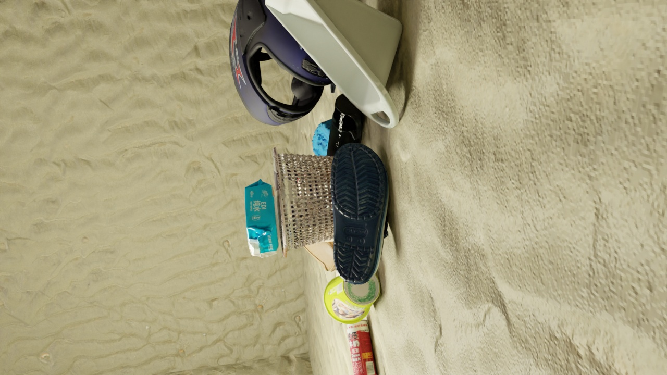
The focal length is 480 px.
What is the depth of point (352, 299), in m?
0.963
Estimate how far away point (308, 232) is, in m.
1.317
